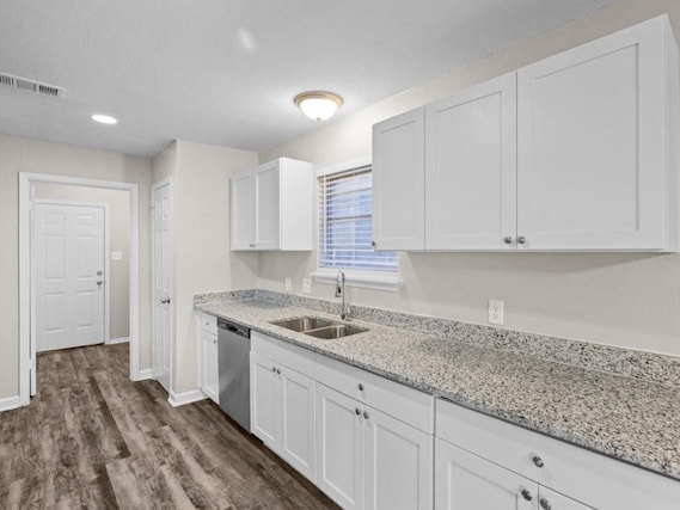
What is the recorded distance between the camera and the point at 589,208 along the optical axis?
1310 mm

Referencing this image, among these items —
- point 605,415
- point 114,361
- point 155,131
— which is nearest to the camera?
point 605,415

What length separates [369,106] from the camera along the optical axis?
267cm

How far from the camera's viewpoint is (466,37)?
5.93 ft

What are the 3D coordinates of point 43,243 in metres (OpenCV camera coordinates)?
(-3.88, -0.16, 5.18)

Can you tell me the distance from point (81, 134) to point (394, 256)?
287cm

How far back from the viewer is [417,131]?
1897 millimetres

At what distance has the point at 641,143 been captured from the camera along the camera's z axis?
47.0 inches

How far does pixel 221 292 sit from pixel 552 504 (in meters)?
3.19

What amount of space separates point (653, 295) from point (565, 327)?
0.36 m

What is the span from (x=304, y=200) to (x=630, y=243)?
2.35 meters

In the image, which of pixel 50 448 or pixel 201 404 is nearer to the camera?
pixel 50 448

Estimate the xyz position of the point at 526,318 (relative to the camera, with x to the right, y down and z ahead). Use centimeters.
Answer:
(90, 31, 182)

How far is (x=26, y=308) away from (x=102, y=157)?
61.0 inches

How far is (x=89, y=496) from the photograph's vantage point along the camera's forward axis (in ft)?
7.29

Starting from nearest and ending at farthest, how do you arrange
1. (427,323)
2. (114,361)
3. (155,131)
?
(427,323) → (155,131) → (114,361)

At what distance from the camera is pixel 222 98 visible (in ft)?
8.36

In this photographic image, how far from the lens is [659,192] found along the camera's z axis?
116 cm

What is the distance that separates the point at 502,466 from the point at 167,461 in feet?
7.24

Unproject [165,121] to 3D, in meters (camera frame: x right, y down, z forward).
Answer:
(-1.33, -1.03, 2.99)

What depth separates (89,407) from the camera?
11.3 ft

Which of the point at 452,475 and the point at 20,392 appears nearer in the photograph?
the point at 452,475

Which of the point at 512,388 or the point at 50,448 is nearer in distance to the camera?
the point at 512,388
